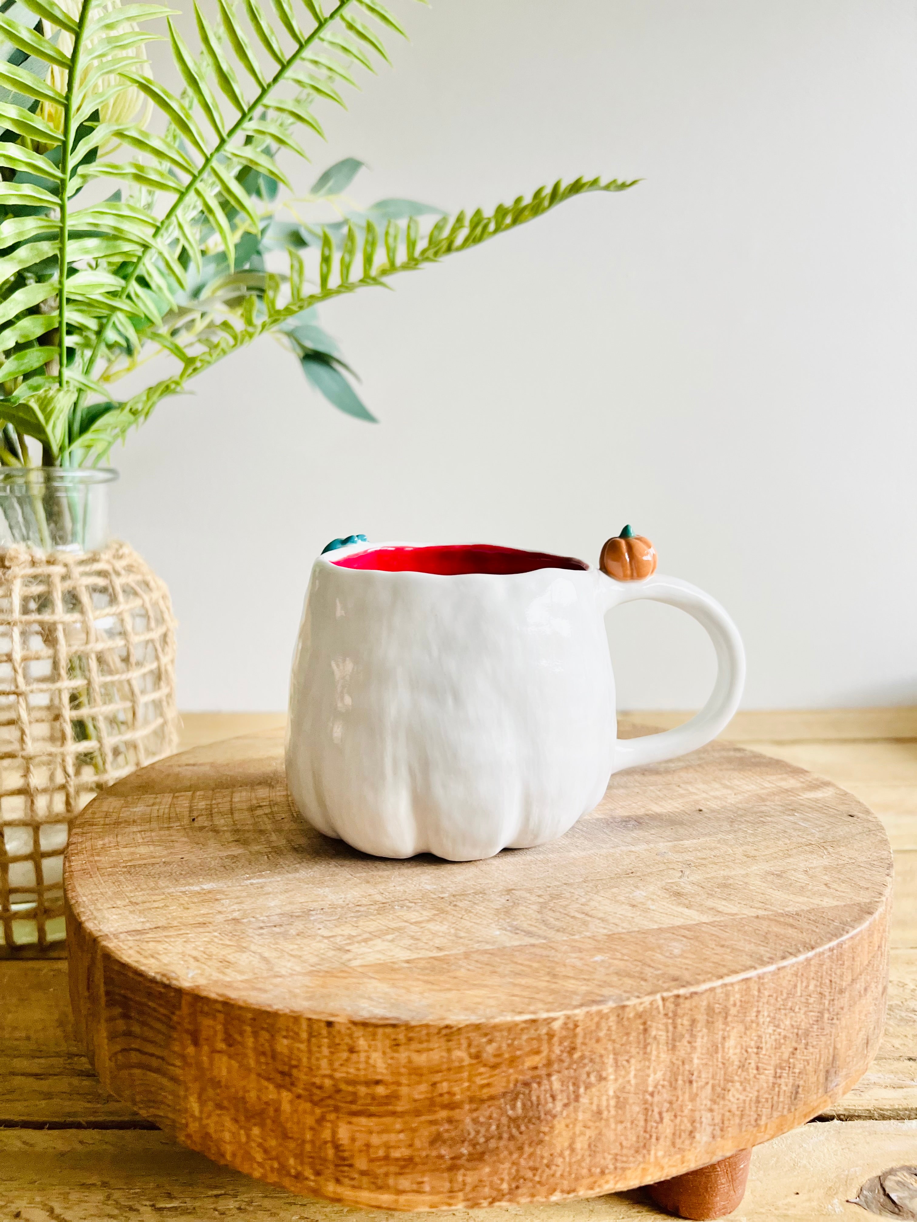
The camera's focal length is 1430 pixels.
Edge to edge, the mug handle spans 5.0 centimeters.
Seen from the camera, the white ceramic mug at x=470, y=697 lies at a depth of 41.4 centimeters.
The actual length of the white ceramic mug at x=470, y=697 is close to 13.4 centimeters.
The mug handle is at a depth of 47.2 centimeters.
